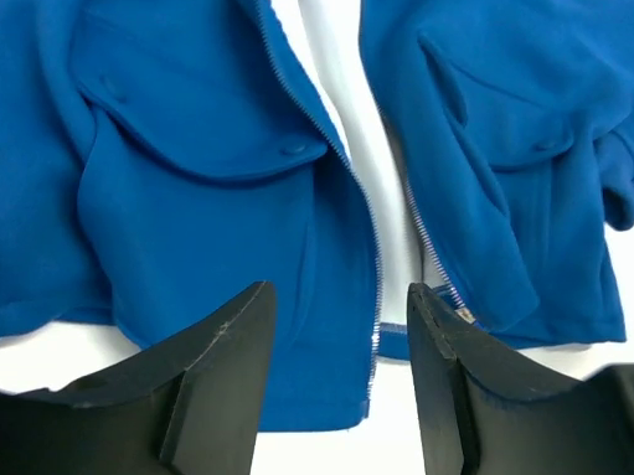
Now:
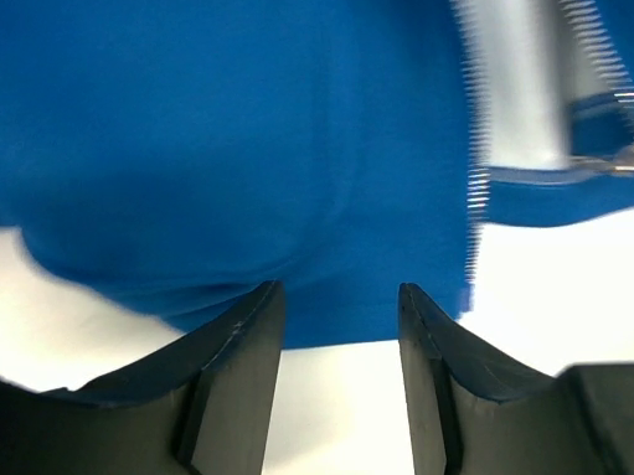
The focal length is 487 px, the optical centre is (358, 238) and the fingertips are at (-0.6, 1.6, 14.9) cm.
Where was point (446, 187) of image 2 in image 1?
[360, 331]
